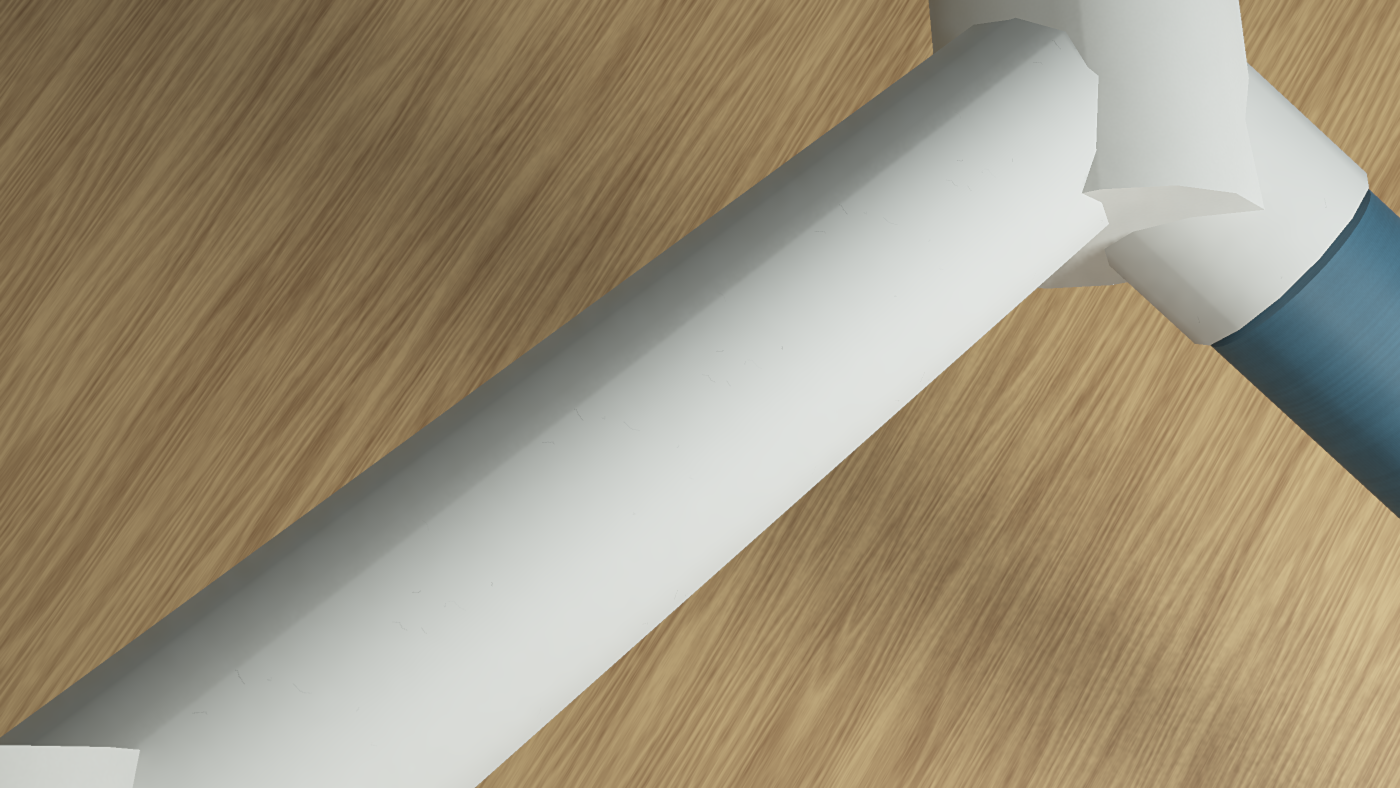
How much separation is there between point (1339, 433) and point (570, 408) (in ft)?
0.756

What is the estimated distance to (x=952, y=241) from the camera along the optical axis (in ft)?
1.382

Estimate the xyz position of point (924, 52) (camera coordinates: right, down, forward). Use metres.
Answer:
(0.097, -0.148, 0.806)

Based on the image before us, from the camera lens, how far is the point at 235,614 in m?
0.333

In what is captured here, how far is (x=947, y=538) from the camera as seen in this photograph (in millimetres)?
753

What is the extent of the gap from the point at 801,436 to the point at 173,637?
0.445 ft

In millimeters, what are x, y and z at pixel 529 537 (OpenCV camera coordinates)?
(-32, 27, 351)

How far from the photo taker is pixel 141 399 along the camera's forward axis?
770 mm

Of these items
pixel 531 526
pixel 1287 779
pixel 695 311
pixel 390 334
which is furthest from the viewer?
pixel 390 334

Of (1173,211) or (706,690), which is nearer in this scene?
(1173,211)

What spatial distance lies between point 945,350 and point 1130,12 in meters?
0.103

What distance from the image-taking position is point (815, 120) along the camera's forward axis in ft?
2.620

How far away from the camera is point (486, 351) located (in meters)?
0.774

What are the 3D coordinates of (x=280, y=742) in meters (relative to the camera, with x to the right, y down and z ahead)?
(-0.072, 0.060, 0.319)

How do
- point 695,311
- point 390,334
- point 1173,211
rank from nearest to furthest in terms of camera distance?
point 695,311, point 1173,211, point 390,334

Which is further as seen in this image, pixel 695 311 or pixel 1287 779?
pixel 1287 779

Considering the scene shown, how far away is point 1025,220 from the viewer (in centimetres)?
43.6

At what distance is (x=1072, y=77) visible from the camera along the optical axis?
0.453m

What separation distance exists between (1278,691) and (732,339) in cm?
43.5

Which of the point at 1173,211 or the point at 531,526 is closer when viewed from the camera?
the point at 531,526

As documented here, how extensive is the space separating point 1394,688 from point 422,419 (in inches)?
15.98

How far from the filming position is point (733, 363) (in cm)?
38.4

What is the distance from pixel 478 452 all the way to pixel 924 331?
11.2cm
